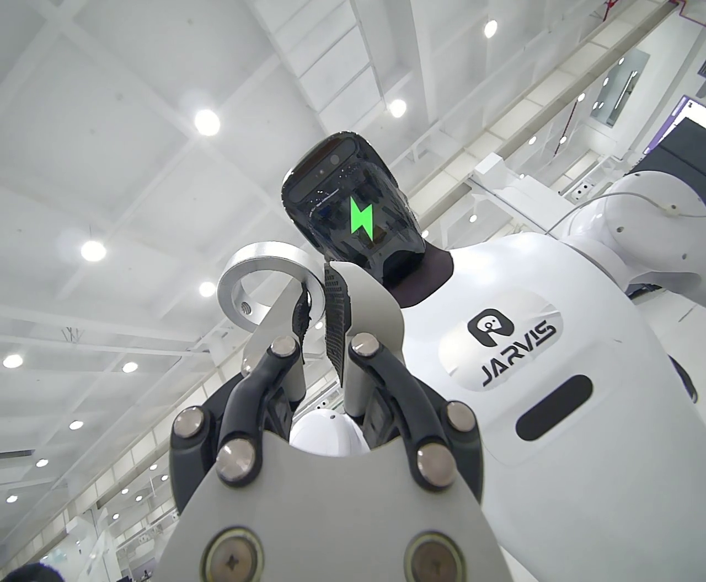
I'd like the distance from the camera to the surface at [379, 139].
A. 6.98 m
B. 4.40 m
-> B. 4.40 m
Depth estimate for the surface at [288, 77], please.
A. 1.53 m
B. 3.23 m
-> B. 3.23 m
Is the surface at [78, 482] nearer the camera than the surface at [431, 533] is?
A. No
B. Yes
-> A. No
From the camera's point of view, is the surface at [593, 271] or the surface at [58, 472] farther away?
A. the surface at [593, 271]
B. the surface at [58, 472]
-> B. the surface at [58, 472]
Between the surface at [58, 472] and the surface at [379, 139], how far is it?
A. 9.39 m
B. 5.05 m
-> A. 9.39 m
How far is the surface at [169, 199] from me, looking through this camera?
A. 7.51 m
B. 3.53 m
C. 33.98 m
D. 15.97 m
-> B. 3.53 m
